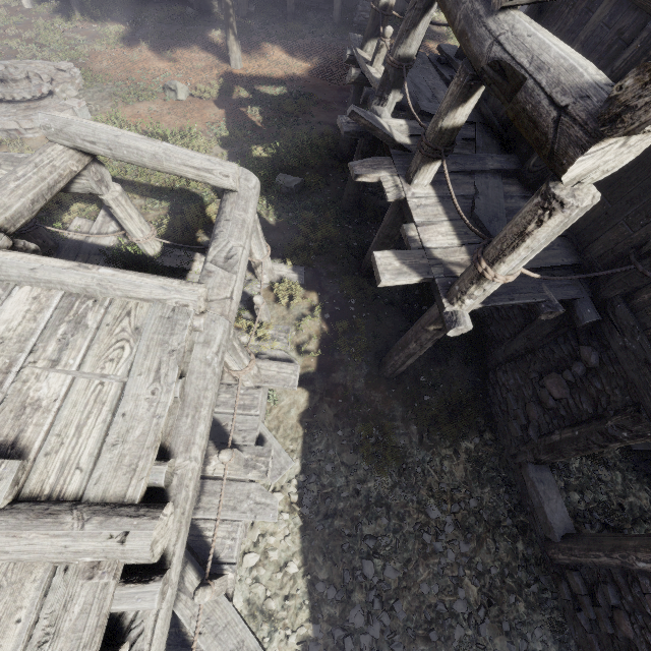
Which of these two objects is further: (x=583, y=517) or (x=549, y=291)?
(x=583, y=517)

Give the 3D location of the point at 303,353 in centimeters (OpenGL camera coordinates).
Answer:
(-44, -56, -655)

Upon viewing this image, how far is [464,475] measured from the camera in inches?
263

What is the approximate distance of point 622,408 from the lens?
4.31 m

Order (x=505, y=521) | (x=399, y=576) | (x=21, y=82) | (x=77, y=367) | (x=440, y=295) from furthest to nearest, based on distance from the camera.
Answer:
(x=21, y=82) → (x=505, y=521) → (x=399, y=576) → (x=440, y=295) → (x=77, y=367)

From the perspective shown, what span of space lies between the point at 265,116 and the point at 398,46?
6687 millimetres

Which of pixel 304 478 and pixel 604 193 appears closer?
pixel 604 193

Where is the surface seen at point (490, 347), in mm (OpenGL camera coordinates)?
(3396, -449, -6688)

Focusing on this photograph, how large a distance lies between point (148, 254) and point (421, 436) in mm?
6818

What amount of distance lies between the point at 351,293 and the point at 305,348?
5.16 feet

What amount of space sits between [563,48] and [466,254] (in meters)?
2.29

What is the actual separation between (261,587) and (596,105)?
740cm

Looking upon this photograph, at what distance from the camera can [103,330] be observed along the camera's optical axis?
3.24m

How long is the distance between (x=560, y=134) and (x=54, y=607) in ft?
16.7

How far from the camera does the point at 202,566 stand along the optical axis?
14.5 ft

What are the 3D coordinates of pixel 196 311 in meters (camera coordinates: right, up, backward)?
(-1.44, 0.15, -3.65)

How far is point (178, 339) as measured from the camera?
337cm

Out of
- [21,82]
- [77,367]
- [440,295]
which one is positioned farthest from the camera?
[21,82]

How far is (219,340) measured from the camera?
3918 mm

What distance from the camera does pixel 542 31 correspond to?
3094mm

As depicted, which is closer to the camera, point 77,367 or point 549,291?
point 77,367

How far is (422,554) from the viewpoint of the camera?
234 inches

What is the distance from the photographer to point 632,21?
411cm
